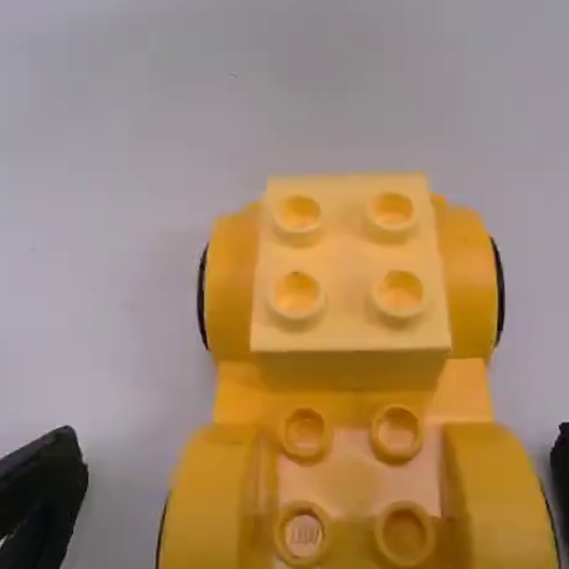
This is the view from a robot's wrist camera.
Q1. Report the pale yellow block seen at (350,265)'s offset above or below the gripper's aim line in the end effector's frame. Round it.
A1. up 4 centimetres

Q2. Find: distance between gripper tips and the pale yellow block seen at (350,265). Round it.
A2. 4 centimetres

